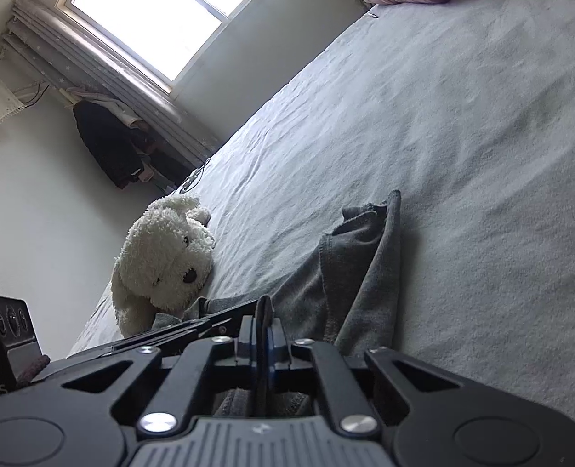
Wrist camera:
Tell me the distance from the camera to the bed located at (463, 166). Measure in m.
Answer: 0.193
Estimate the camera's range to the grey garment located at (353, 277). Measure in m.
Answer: 0.185
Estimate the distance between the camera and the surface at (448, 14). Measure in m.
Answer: 0.379
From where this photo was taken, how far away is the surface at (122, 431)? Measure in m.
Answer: 0.049
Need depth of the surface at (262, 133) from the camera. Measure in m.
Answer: 0.800
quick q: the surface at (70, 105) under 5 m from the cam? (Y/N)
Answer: Y
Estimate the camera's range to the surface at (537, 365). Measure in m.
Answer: 0.091
